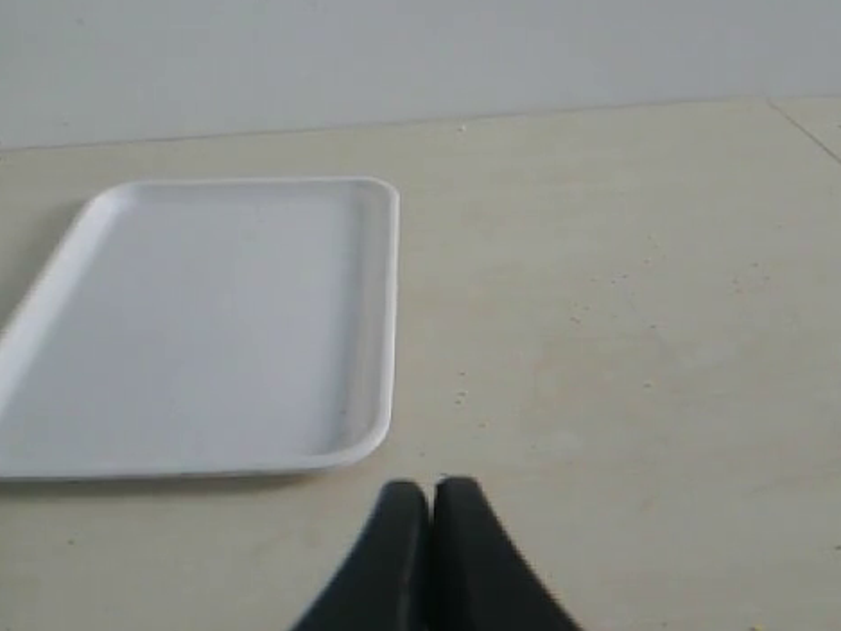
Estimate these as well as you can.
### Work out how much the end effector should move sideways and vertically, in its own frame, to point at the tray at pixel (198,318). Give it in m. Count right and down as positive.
[-0.120, 0.096]

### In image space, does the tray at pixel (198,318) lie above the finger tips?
yes

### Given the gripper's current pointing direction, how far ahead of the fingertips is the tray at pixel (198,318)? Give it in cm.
33.3

